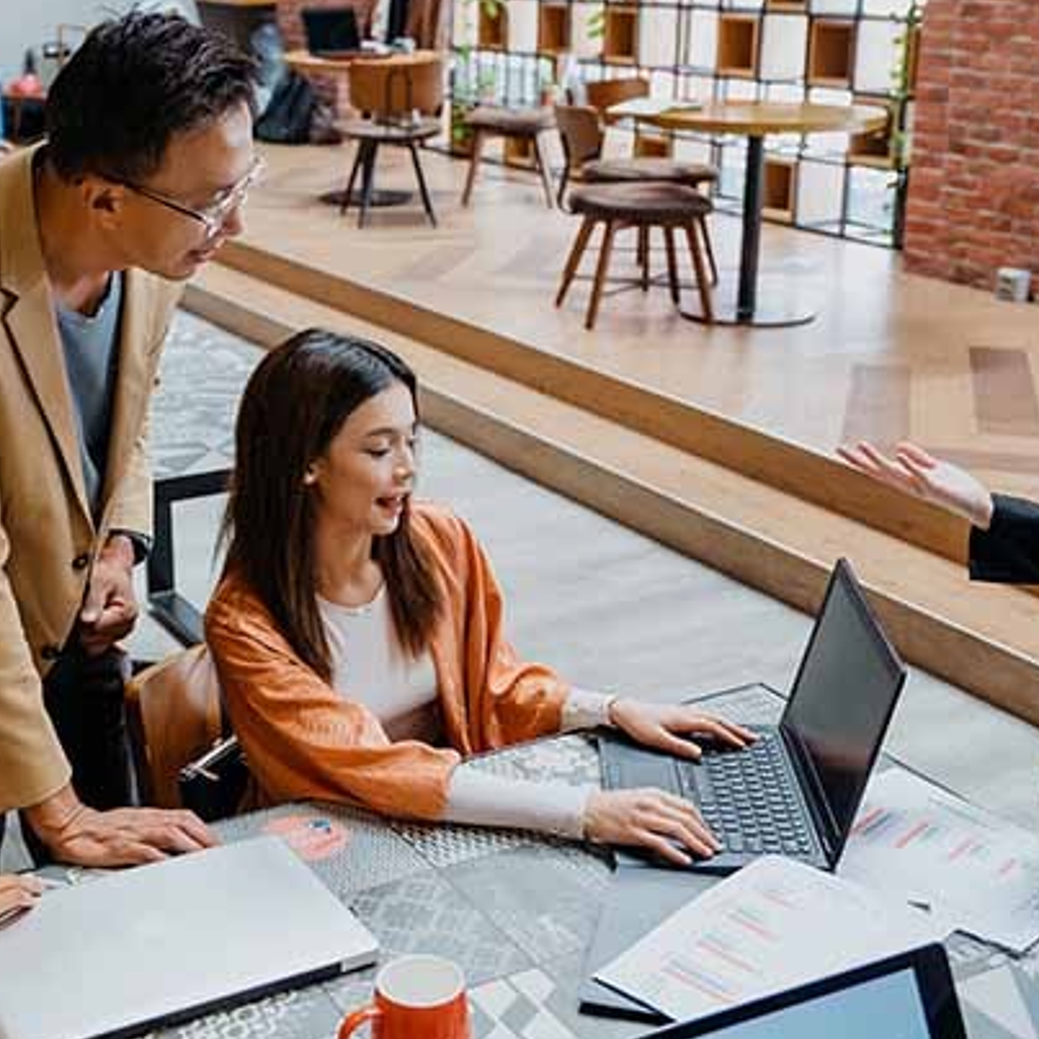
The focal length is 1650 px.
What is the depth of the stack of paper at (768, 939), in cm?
151.7
